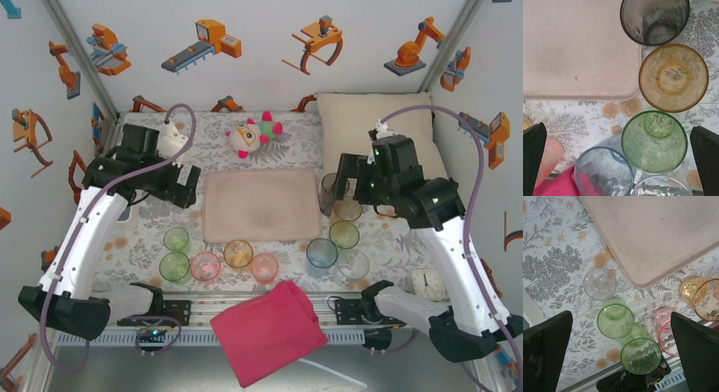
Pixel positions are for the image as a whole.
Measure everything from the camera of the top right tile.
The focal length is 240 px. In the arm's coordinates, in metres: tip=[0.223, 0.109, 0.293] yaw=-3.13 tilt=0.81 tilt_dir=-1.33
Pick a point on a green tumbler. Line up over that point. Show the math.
Green tumbler: at (654, 140)
Where the gripper would land: (655, 98)
Error right in the picture ~ 0.010 m
Error up in the picture ~ -0.046 m
Picture right, in the arm's axes = (cos(yaw), sin(yaw)) = (cos(-3.13), sin(-3.13)) = (-1.000, -0.012)
Picture up, in the arm's axes = (-sin(yaw), cos(yaw)) = (0.012, -1.000)
Move = error right * picture right + error up * picture up = 0.010 * (-1.000, -0.012) + (-0.046) * (0.012, -1.000) = (-0.011, 0.046) m
Goal = tip + move = (0.223, 0.109) + (-0.011, 0.046) = (0.212, 0.155) m
Length of the move = sqrt((-0.011)**2 + 0.046**2) = 0.047 m
Lined up before the move (within 0.02 m)? 0.047 >= 0.02, so no
